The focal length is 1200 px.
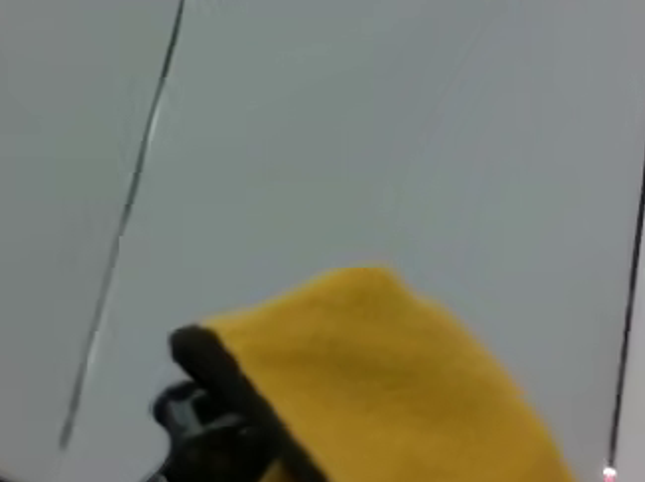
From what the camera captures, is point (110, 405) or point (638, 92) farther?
point (638, 92)

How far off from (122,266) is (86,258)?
2.6 cm

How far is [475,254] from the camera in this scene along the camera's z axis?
3.093 ft

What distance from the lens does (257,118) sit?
91.6 centimetres

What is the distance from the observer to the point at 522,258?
95.3 cm

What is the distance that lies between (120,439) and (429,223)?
0.291m

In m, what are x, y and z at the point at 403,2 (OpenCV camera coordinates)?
(0.065, -0.192, 0.973)

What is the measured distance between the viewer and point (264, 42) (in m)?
0.932

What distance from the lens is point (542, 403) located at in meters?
0.931

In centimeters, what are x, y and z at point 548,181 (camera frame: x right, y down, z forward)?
(18.0, -4.8, 97.3)

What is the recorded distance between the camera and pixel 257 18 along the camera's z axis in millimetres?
934

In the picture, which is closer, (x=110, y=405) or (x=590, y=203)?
(x=110, y=405)

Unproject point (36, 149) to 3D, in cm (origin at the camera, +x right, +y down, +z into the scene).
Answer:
(-20.5, -6.6, 85.4)

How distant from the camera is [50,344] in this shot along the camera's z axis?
32.47 inches

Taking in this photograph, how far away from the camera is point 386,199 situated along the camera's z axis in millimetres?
932

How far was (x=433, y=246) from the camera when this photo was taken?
3.065ft

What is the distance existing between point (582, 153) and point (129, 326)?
0.395m

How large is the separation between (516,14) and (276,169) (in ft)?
0.817

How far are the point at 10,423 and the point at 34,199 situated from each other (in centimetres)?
15.9

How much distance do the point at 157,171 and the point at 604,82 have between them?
382mm
